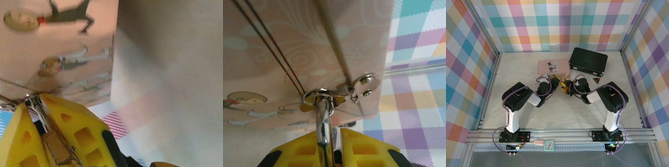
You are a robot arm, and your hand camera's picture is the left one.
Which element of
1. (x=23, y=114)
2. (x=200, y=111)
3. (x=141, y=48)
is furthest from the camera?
(x=141, y=48)

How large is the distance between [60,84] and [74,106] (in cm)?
2.8

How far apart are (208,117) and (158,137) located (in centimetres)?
16.9

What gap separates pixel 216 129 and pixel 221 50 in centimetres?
6.2

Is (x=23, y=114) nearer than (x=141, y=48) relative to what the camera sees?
Yes

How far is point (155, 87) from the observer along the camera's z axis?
8.38 inches

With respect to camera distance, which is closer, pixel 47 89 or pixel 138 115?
pixel 47 89

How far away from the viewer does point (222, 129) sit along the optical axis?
13.4 cm

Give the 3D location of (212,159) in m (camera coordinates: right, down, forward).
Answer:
(0.080, 0.061, 0.170)

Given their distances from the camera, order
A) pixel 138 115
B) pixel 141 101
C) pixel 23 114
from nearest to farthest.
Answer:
pixel 23 114 < pixel 141 101 < pixel 138 115

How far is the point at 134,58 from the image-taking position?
22.8cm

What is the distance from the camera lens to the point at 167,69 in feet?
0.545

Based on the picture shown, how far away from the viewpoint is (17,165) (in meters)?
0.100

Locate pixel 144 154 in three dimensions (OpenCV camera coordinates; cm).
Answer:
(8.2, 17.5, 52.8)

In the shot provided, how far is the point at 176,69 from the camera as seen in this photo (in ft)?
0.502

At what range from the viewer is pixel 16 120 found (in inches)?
4.20

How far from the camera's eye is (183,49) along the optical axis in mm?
133

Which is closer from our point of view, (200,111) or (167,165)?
(167,165)

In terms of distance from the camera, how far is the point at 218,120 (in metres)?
0.134

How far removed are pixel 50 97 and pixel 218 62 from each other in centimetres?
8.8

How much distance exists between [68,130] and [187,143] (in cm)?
13.9

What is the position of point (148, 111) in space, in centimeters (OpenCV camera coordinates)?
(4.9, 3.7, 28.5)
